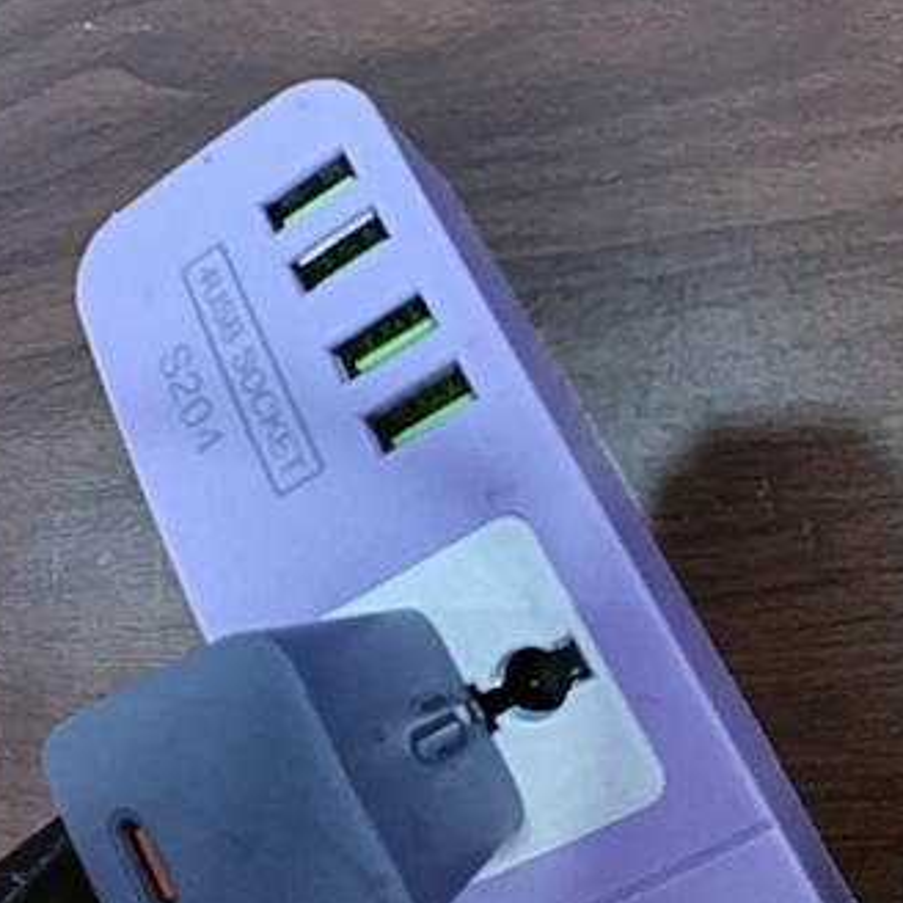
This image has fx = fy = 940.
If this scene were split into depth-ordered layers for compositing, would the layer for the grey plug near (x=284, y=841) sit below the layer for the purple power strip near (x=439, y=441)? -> No.
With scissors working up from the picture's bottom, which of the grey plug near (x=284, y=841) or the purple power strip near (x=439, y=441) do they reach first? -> The grey plug.
